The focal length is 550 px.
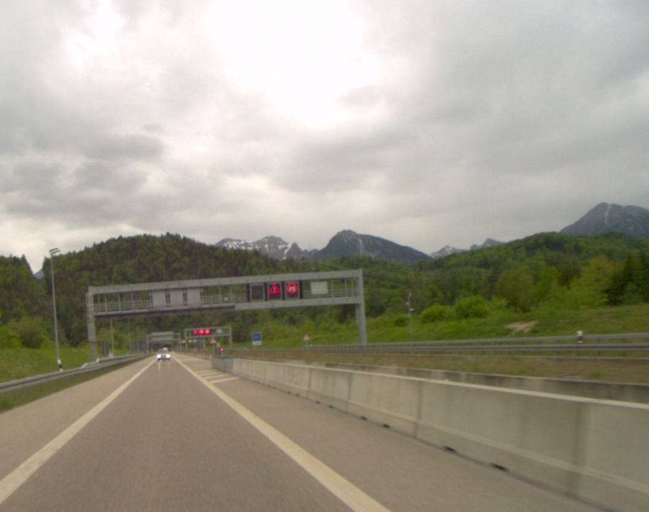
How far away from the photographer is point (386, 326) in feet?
263

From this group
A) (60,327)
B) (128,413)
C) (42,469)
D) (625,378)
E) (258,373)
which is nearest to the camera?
(42,469)

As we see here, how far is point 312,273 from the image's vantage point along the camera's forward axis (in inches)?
2530

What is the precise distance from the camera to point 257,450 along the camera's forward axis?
27.7ft

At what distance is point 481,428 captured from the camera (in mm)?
7390

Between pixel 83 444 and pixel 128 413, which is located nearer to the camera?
pixel 83 444

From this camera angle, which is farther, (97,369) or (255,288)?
(255,288)

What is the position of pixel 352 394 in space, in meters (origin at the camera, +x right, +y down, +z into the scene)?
(0.51, 2.96, 12.26)

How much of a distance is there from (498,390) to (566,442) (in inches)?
223

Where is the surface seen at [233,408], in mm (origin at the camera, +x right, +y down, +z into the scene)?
(-2447, 4011, 14522)

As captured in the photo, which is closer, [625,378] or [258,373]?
[625,378]

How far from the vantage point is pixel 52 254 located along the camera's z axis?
44.3m

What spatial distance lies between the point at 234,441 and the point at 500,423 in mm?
4348

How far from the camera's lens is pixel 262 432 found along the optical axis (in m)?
10.3

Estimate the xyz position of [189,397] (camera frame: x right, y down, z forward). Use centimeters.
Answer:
(-442, 455, 1745)

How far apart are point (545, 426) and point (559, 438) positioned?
0.73 feet

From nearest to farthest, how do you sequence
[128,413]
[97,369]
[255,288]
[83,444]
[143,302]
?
1. [83,444]
2. [128,413]
3. [97,369]
4. [143,302]
5. [255,288]

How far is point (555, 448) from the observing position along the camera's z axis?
6.05m

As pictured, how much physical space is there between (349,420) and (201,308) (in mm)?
50406

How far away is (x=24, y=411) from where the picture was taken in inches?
544

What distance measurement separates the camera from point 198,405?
15.3 meters

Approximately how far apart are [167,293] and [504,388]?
52.8 meters

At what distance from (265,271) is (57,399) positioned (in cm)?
4519
